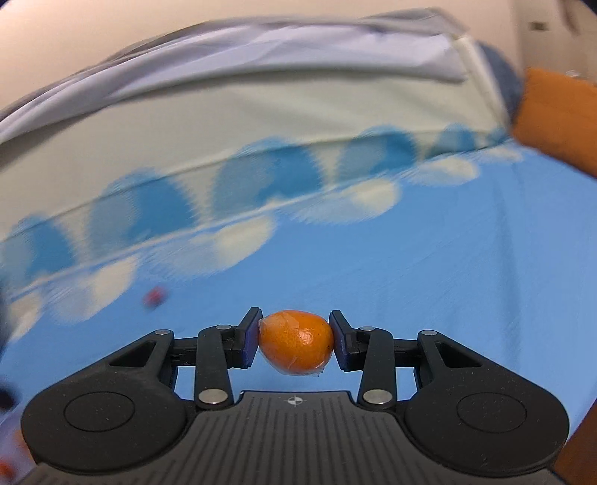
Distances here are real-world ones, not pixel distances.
Can you estimate how far pixel x=418, y=279 is from pixel x=75, y=330?
Answer:
59.5 cm.
Which one is less deep in the scene, pixel x=191, y=134 or pixel x=470, y=103?
Answer:
Pixel x=191, y=134.
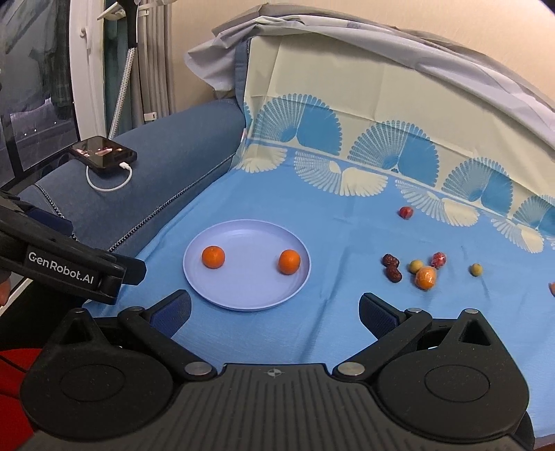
Can you estimate how far pixel x=275, y=98 is from pixel x=312, y=223?
Answer:
40.6 cm.
Which one is less deep in the scene, pixel x=274, y=201 or pixel x=418, y=289?
Answer:
Pixel x=418, y=289.
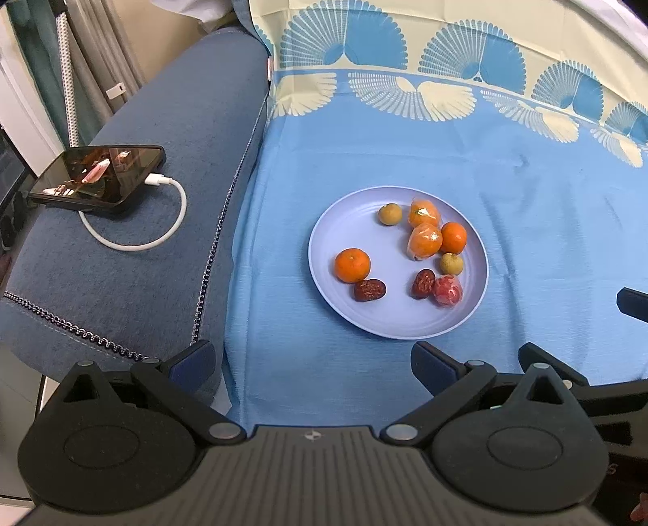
Can you estimate how far pixel x=117, y=155 is from pixel x=334, y=329?
Answer:
26.8 cm.
Which one is less deep in the scene, pixel x=195, y=45 or pixel x=117, y=155?
Answer:
Pixel x=117, y=155.
